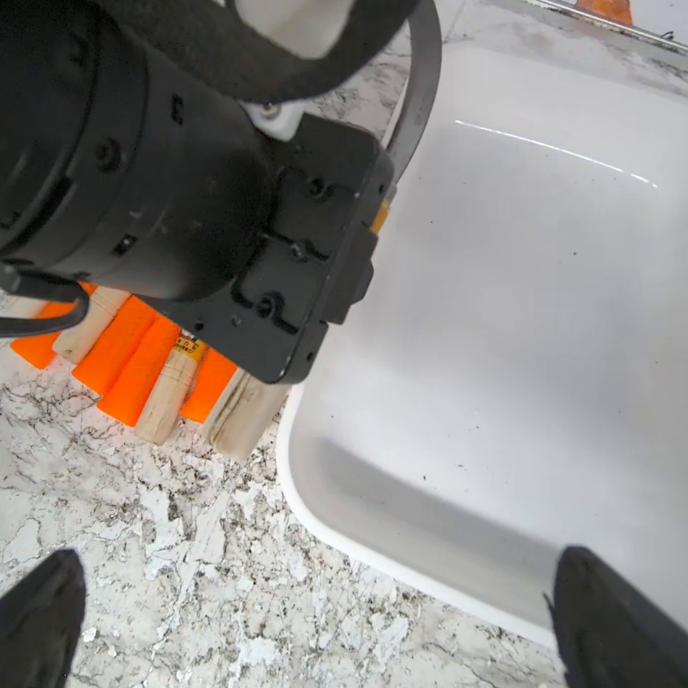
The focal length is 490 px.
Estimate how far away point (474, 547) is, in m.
0.325
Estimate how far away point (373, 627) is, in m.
0.317
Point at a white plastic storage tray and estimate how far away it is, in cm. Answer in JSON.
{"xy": [512, 409], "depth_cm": 35.3}
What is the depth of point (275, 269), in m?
0.131
